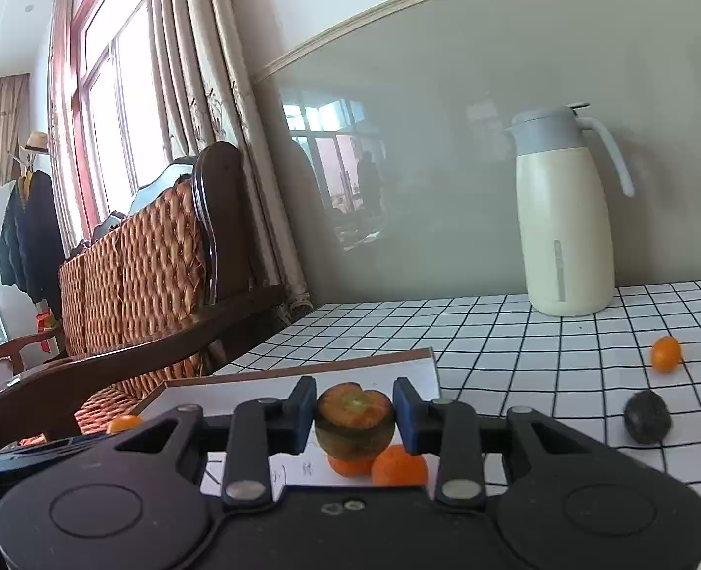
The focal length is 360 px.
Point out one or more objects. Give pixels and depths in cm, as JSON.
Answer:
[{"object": "dark fruit", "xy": [647, 417], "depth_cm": 18.1}, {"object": "brownish persimmon-like fruit", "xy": [354, 420], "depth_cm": 11.3}, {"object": "checked tablecloth", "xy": [511, 339], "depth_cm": 41.7}, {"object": "cream thermos jug", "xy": [565, 216], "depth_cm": 39.3}]

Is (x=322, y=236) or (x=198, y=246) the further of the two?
(x=322, y=236)

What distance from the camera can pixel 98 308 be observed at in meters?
1.110

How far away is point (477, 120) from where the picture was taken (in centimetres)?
54.1

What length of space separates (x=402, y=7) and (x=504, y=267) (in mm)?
519

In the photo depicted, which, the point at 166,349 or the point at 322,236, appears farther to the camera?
the point at 322,236

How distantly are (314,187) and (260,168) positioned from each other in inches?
5.15

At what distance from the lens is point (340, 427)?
11.3 centimetres

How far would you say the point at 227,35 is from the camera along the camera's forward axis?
0.683 metres

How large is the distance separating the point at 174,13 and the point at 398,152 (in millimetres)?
758

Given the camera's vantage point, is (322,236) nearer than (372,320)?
No

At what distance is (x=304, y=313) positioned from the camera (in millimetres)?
825

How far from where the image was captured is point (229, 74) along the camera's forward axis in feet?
2.378

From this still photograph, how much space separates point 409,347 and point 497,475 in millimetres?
270

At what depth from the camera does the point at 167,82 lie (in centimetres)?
78.4

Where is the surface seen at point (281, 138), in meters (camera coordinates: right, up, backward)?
(-0.155, 0.328, -0.767)

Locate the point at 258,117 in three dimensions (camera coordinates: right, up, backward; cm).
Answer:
(-20.6, 37.6, -74.3)

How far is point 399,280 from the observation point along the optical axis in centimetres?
71.0
